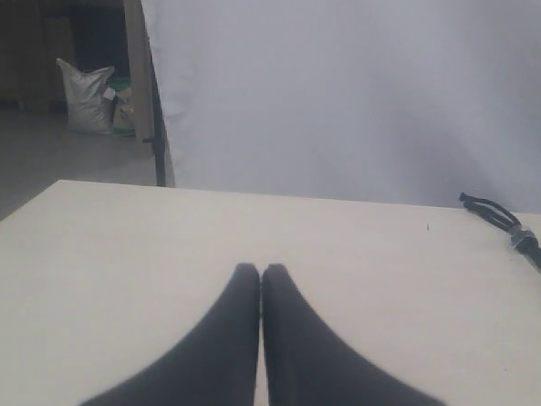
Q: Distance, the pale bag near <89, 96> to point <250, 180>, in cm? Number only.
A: 238.5
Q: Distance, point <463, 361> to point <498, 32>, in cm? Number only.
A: 59.4
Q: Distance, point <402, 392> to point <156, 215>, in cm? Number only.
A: 57.9
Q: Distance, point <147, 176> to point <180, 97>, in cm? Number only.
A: 168.5
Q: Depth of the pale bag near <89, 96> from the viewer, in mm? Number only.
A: 2894
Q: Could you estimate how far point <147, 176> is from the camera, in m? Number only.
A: 2.455
